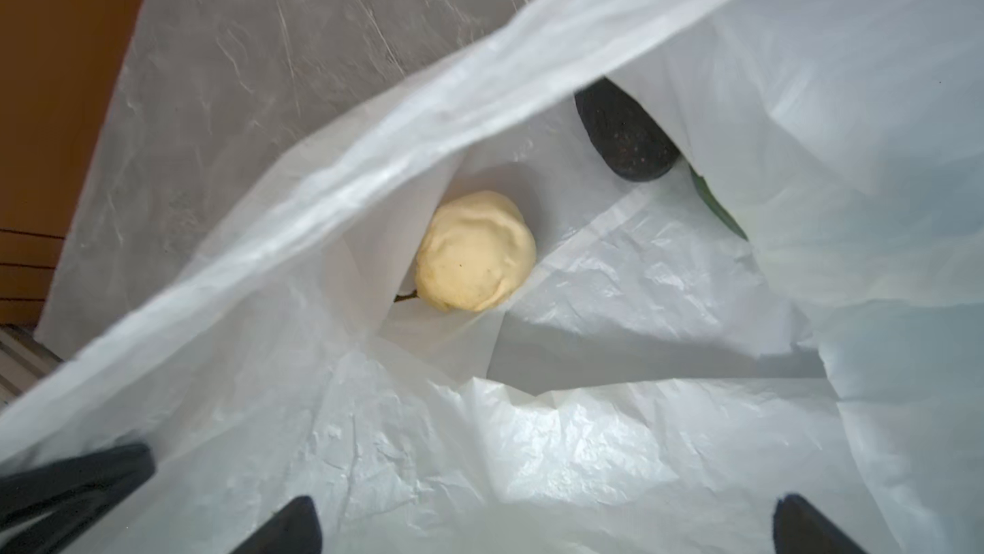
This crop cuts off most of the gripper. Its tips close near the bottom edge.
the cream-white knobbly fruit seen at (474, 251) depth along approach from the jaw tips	20.1 cm
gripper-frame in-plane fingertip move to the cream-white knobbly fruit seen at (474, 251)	4.9 cm left and 3.6 cm down
